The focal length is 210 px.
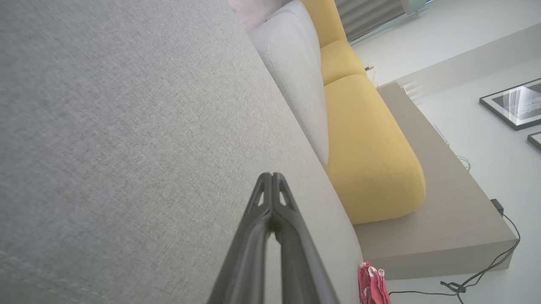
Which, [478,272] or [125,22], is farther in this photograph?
[478,272]

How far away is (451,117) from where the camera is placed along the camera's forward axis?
159.7cm

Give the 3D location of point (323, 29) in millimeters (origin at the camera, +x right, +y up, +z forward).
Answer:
(689, 1463, 2563)

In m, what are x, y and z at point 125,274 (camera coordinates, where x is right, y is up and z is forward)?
(-0.095, -0.085, 0.133)

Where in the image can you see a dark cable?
(477, 278)

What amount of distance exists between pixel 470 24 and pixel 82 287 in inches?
122.67

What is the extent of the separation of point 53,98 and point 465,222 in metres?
1.195

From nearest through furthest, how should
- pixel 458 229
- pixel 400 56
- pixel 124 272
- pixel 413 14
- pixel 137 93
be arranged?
pixel 124 272, pixel 137 93, pixel 458 229, pixel 400 56, pixel 413 14

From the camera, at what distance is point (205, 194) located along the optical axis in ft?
0.631

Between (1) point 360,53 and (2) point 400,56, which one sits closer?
(2) point 400,56

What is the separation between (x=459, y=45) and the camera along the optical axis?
1.755 metres

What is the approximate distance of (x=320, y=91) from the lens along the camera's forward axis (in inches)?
44.65

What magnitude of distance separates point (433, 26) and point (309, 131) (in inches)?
106.49

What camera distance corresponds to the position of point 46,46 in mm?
120

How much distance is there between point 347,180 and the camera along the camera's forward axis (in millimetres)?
856

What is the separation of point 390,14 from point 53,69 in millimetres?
4288

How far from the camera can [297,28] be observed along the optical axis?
1183 millimetres

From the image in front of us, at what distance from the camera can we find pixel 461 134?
4.720ft
